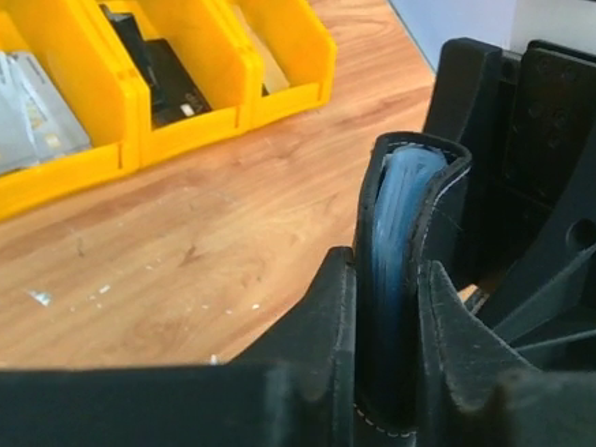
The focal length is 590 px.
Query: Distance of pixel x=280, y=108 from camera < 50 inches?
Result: Yes
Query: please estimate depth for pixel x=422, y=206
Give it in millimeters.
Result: Roughly 139 millimeters from the viewpoint.
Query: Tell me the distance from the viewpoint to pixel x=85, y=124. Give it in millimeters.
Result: Roughly 492 millimeters.
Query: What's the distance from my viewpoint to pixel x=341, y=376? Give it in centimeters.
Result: Roughly 7.5 centimeters.
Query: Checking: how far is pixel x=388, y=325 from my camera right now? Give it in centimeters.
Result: About 12.3 centimeters.
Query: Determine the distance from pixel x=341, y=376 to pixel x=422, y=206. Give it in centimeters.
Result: Just about 7.2 centimeters.
